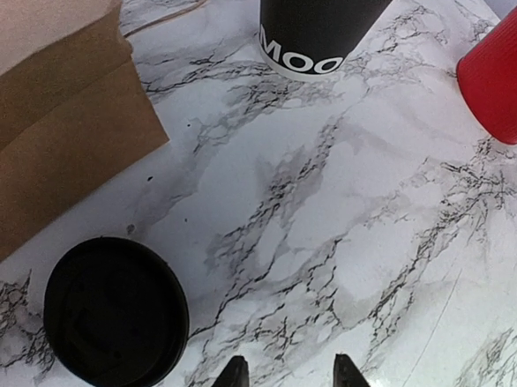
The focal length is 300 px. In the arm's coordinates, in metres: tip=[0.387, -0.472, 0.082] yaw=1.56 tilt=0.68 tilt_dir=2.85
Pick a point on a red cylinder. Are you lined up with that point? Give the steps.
Red cylinder: at (510, 77)
Where the gripper would land if lowered vertically: (265, 334)
Error right in the picture ≈ 0.189 m
Error up in the picture ≈ 0.176 m
Picture right, in the arm's axes = (cos(yaw), sin(yaw)) = (cos(1.56), sin(1.56)) = (0.011, 1.000)
Picture up, in the arm's axes = (-sin(yaw), cos(yaw)) = (-1.000, 0.011)
Move = error right × picture right + error up × picture up = 0.189 × (0.011, 1.000) + 0.176 × (-1.000, 0.011) = (-0.174, 0.191) m
Target = tip + move = (0.387, -0.472) + (-0.174, 0.191) = (0.213, -0.281) m
Distance to move = √((-0.174)² + 0.191²) = 0.258 m
Lined up (within 0.02 m)? 0.258 ≥ 0.02, so no
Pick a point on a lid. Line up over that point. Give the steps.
Lid: at (116, 310)
Where the gripper would land if lowered vertically: (265, 334)
Error right in the picture ≈ -0.080 m
Error up in the picture ≈ 0.012 m
Picture right, in the arm's axes = (cos(yaw), sin(yaw)) = (cos(1.56), sin(1.56)) = (0.011, 1.000)
Picture up, in the arm's axes = (-sin(yaw), cos(yaw)) = (-1.000, 0.011)
Move = error right × picture right + error up × picture up = -0.080 × (0.011, 1.000) + 0.012 × (-1.000, 0.011) = (-0.013, -0.080) m
Target = tip + move = (0.387, -0.472) + (-0.013, -0.080) = (0.374, -0.552) m
Distance to move = √((-0.013)² + (-0.080)²) = 0.081 m
Lined up to begin with (within 0.02 m)? 0.081 ≥ 0.02, so no
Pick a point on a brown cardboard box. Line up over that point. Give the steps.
Brown cardboard box: at (79, 121)
Where the gripper would land if lowered vertically: (265, 334)
Error right in the picture ≈ -0.096 m
Error up in the picture ≈ 0.101 m
Picture right, in the arm's axes = (cos(yaw), sin(yaw)) = (cos(1.56), sin(1.56)) = (0.011, 1.000)
Picture up, in the arm's axes = (-sin(yaw), cos(yaw)) = (-1.000, 0.011)
Move = error right × picture right + error up × picture up = -0.096 × (0.011, 1.000) + 0.101 × (-1.000, 0.011) = (-0.102, -0.095) m
Target = tip + move = (0.387, -0.472) + (-0.102, -0.095) = (0.285, -0.567) m
Distance to move = √((-0.102)² + (-0.095)²) = 0.139 m
Lined up to begin with (within 0.02 m)? 0.139 ≥ 0.02, so no
